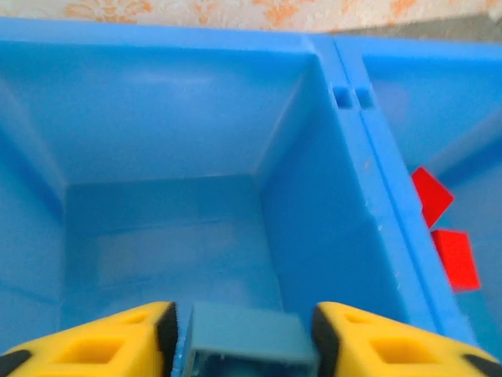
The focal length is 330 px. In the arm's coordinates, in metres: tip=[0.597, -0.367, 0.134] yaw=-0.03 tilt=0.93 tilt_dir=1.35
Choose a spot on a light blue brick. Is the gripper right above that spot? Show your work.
Light blue brick: pixel (246, 342)
Spot straight below the gripper: (244, 317)
Gap right in the image ≈ -0.003 m
Gap up in the image ≈ -0.006 m
Image right, in the arm's axes = (cos(yaw), sin(yaw)) = (cos(-0.03), sin(-0.03)) = (1.000, -0.030)
Image up, in the arm's axes = (-sin(yaw), cos(yaw)) = (0.030, 1.000)
Move = gap right × image right + gap up × image up = -0.003 × (1.000, -0.030) + (-0.006) × (0.030, 1.000) = (-0.003, -0.006) m
Goal = tip + move = (0.597, -0.367) + (-0.003, -0.006) = (0.594, -0.373) m
Length of the move = √((-0.003)² + (-0.006)²) = 0.007 m
Lined up (within 0.02 m)? 0.007 < 0.02, so yes
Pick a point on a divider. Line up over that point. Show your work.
Divider: pixel (371, 186)
Spot straight below the gripper: (244, 317)
Gap right in the image ≈ 0.047 m
Gap up in the image ≈ 0.046 m
Image right, in the arm's axes = (cos(yaw), sin(yaw)) = (cos(-0.03), sin(-0.03)) = (1.000, -0.030)
Image up, in the arm's axes = (-sin(yaw), cos(yaw)) = (0.030, 1.000)
Move = gap right × image right + gap up × image up = 0.047 × (1.000, -0.030) + 0.046 × (0.030, 1.000) = (0.048, 0.045) m
Goal = tip + move = (0.597, -0.367) + (0.048, 0.045) = (0.645, -0.322) m
Length of the move = √(0.048² + 0.045²) = 0.066 m
Lined up to begin with (within 0.02 m)? 0.066 ≥ 0.02, so no
